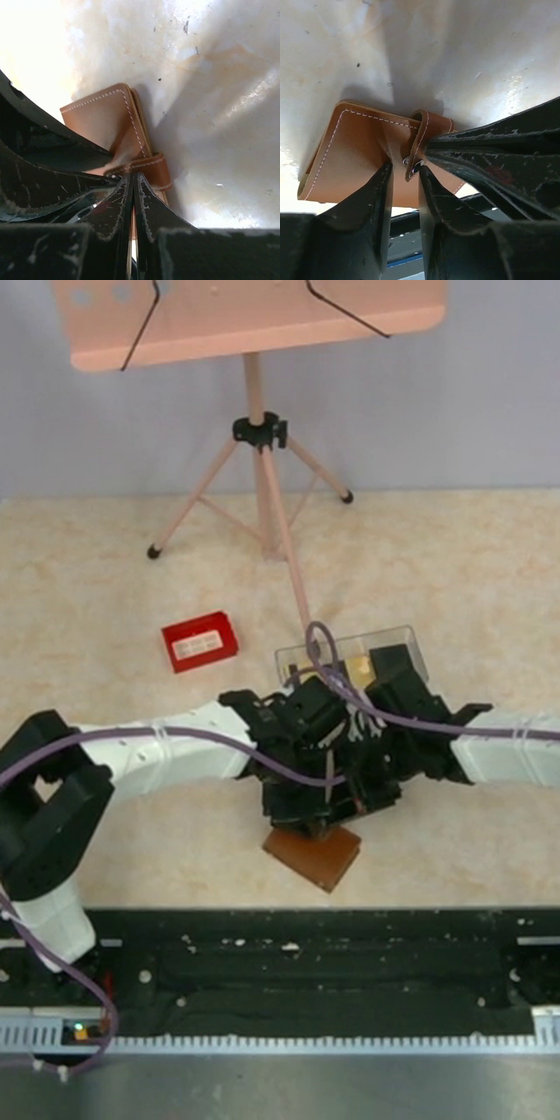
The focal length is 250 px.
> The strap at 420,131 closer than 14 mm to the fingertips?
nope
